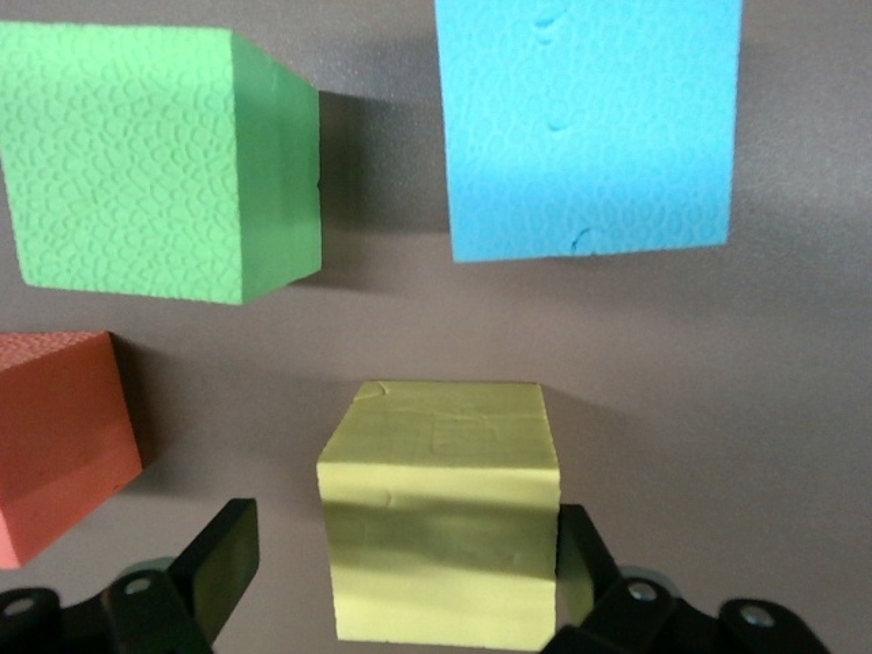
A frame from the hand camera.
Question: The yellow block located at 443,525: lateral and vertical shift needed to align the TCP (cm)? Digits only. Use signs: + is right and up.
Answer: 1.1, 1.3

Question: The green block located at 150,157: lateral and vertical shift needed to align the TCP (cm)? Digits only. Positive means right and up.
Answer: -5.7, 10.6

Question: The orange block located at 55,436: lateral and vertical shift needed to align the TCP (cm)? Digits only. Use signs: + is right and up.
Answer: -12.1, 2.6

Question: The light blue block located at 586,123: lateral and vertical shift needed to align the TCP (cm)? Digits only. Positive means right and up.
Answer: 4.0, 11.0

Question: Find the distance between the green block located at 150,157 and the camera. Report lengths in cm. Digits only.
Answer: 12.2

Question: Forward gap along the tool axis between gripper tips and the orange block located at 55,436 (cm)? Digits only.
Answer: 1.6

Question: what is distance of the light blue block located at 586,123 to the camera
Report lengths in cm. Digits only.
Answer: 10.8

